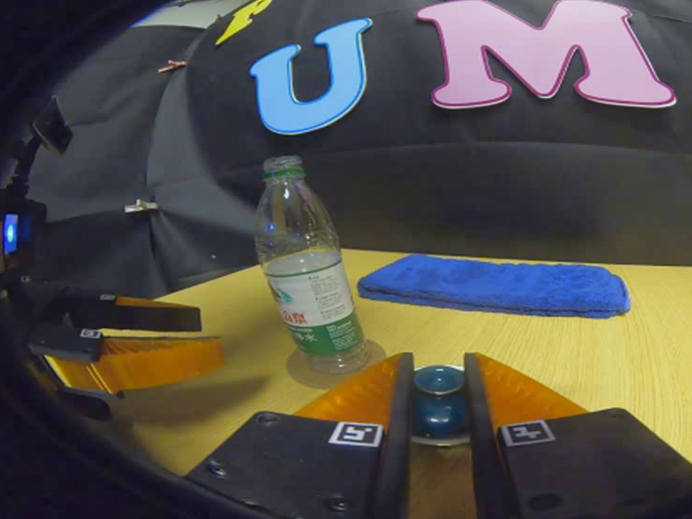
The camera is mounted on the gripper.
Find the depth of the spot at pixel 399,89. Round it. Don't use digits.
forty-six centimetres
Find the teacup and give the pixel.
435,425
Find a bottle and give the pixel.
303,279
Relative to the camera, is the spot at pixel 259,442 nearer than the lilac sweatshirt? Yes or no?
not in the image
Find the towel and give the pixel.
491,283
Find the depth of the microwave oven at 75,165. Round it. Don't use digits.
not found
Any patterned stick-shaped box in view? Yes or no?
no
